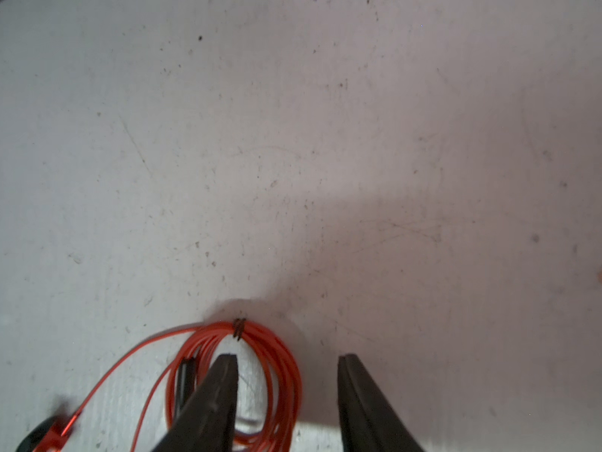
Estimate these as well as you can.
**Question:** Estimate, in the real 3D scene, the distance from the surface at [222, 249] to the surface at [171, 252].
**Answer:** 1.0 inches

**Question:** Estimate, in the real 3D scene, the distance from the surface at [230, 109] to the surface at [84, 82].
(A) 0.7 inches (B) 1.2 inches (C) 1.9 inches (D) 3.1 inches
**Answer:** (D) 3.1 inches

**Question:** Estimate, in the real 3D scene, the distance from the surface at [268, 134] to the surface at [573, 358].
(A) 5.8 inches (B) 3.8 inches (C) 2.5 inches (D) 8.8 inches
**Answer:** (A) 5.8 inches

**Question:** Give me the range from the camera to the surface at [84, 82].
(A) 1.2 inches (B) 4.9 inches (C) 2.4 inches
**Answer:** (B) 4.9 inches

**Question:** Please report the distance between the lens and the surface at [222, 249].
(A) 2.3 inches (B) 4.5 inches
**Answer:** (B) 4.5 inches

